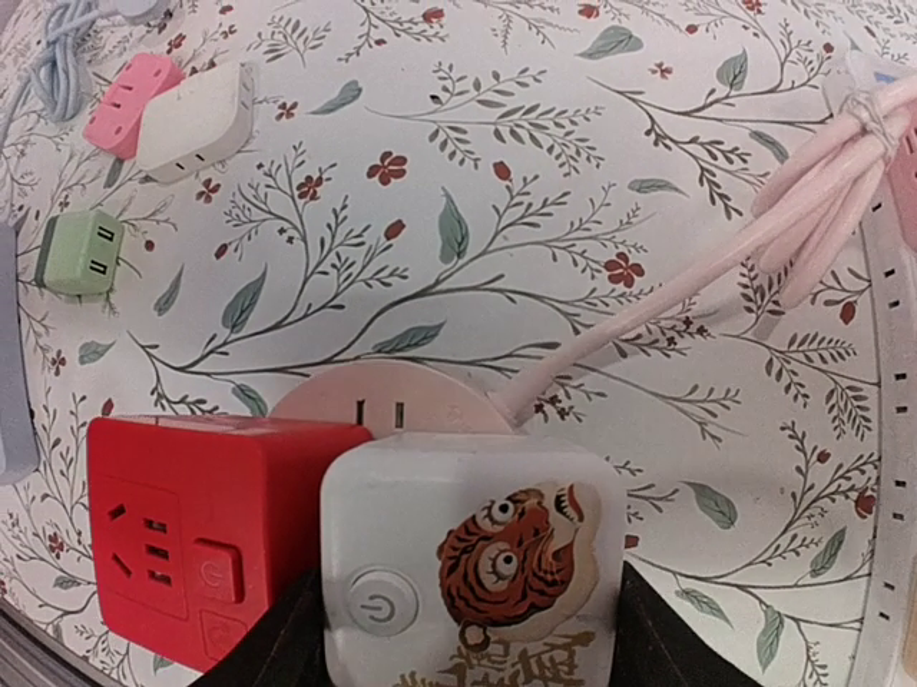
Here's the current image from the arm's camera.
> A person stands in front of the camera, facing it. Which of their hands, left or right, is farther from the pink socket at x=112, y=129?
Left
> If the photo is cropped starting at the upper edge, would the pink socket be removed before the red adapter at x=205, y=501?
Yes
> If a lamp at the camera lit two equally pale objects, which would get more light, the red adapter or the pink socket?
The red adapter
